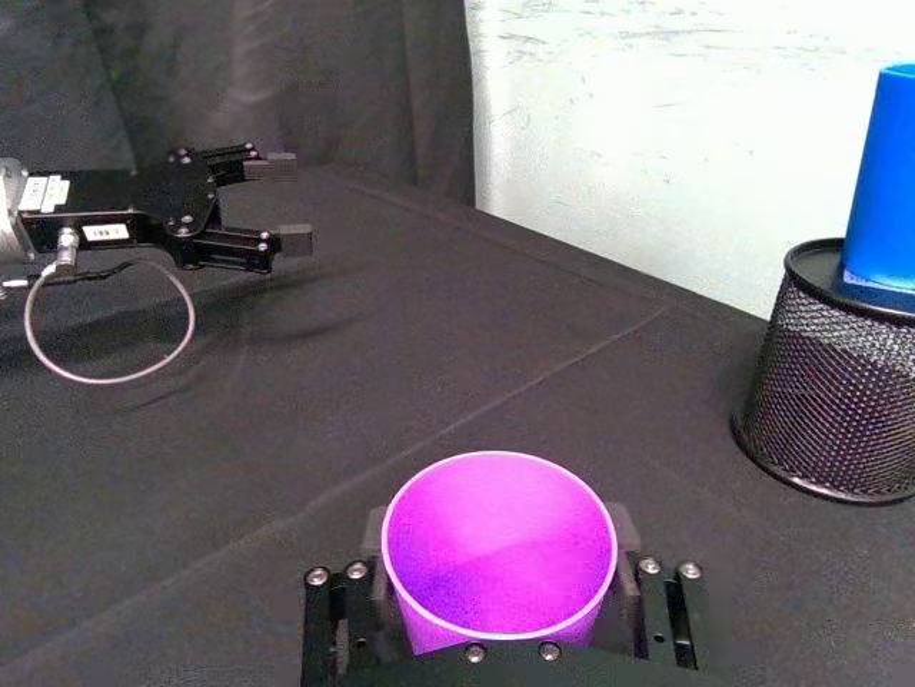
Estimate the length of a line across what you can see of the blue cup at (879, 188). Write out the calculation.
Real span ~ 8.4 cm
Edge pixels: (879, 79), (879, 285)
Span in the image = 285 - 79 = 206 px
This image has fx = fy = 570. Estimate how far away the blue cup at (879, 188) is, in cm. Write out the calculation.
Depth = focal length * real span / span in the image = 570 * 8.4 / 206 = 23.2 cm
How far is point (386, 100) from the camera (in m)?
0.82
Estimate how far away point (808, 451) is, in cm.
26.0
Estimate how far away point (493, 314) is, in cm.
42.8
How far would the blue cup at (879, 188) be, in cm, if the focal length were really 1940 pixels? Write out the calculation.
Depth = focal length * real span / span in the image = 1940 * 8.4 / 206 = 79.1 cm
